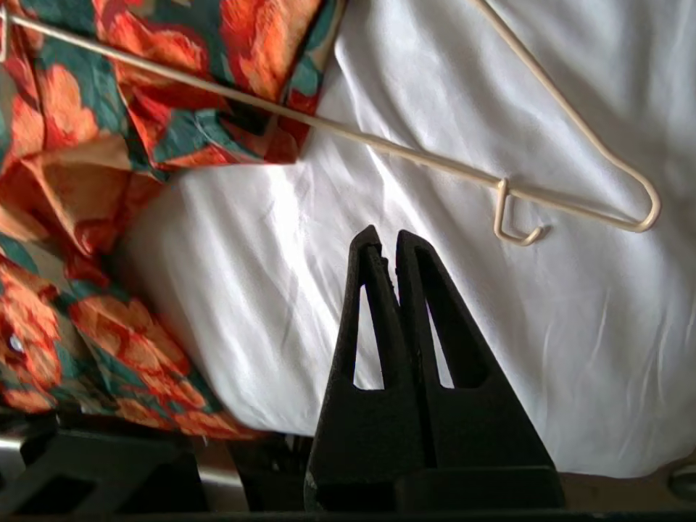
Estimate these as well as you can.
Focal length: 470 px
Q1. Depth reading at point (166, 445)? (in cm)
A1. Point (166, 445) sits about 51.5 cm away.

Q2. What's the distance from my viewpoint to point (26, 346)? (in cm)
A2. The depth is 41.5 cm.

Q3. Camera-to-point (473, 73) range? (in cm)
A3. Maybe 20.7 cm.

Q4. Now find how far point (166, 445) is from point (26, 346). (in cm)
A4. Straight line: 18.3 cm.

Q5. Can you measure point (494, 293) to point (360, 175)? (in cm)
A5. About 10.0 cm apart.

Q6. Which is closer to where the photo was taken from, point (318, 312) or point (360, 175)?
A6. It looks like point (360, 175) is nearer.

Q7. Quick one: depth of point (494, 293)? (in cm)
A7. Maybe 25.9 cm.

